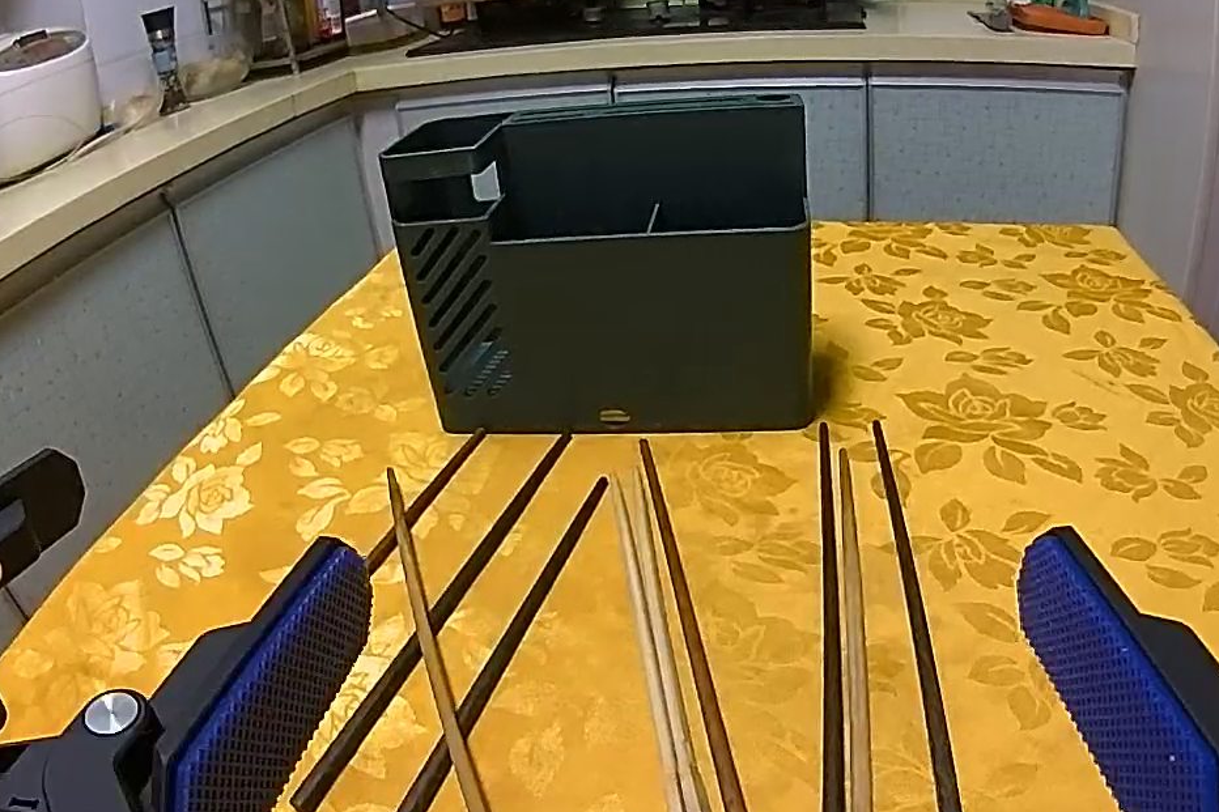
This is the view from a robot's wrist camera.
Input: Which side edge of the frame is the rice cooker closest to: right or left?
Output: left
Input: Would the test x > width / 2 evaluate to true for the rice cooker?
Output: no
